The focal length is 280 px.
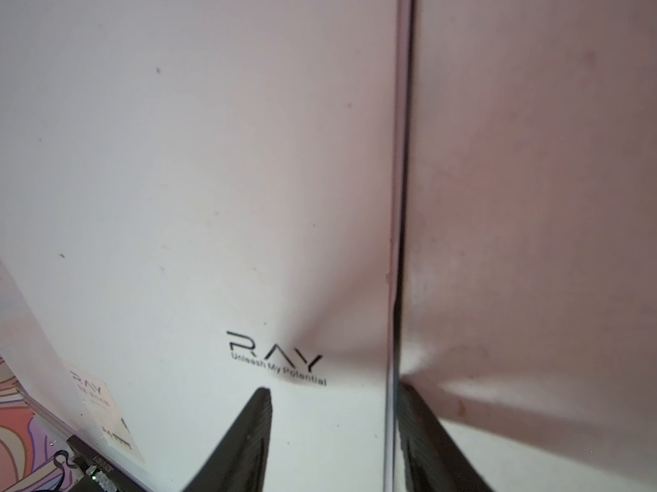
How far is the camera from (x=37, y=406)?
0.508 metres

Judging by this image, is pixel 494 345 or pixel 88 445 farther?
pixel 88 445

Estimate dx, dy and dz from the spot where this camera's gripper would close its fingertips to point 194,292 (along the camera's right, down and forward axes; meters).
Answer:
(-0.055, -0.032, 0.019)

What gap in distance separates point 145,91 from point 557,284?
118 mm

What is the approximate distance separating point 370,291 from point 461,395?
40 mm

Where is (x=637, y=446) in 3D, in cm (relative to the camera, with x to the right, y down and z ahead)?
(7.5, 4.6, 6.6)

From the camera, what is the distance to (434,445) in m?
0.066

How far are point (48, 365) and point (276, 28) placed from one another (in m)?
0.466

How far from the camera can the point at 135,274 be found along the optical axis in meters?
0.128

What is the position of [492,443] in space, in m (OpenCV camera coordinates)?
(0.051, 0.057, 0.084)

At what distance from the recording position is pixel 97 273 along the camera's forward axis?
14.5cm

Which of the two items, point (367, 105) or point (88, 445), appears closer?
point (367, 105)

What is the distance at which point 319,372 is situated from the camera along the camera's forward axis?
0.347ft

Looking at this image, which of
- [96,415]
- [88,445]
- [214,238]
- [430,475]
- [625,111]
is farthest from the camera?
[88,445]

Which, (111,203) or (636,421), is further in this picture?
(111,203)

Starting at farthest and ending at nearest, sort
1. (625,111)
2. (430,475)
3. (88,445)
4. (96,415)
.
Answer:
(88,445) > (96,415) > (430,475) > (625,111)

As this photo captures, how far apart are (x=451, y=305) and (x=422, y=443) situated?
3.3 centimetres

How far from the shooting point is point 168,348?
14.3 cm

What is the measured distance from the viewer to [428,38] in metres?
0.052

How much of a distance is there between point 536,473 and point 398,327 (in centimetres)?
5.8

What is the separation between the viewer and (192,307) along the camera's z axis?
4.66 inches

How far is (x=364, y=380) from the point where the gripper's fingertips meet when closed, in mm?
14

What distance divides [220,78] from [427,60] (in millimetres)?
50

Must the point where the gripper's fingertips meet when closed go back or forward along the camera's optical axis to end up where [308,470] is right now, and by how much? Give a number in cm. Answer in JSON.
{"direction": "forward", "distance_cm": 4.6}

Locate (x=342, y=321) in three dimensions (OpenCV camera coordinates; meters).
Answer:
(0.005, 0.024, 0.092)

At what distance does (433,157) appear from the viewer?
60mm

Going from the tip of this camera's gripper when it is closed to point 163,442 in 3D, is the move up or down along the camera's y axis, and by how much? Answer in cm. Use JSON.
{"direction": "down", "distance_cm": 8.9}
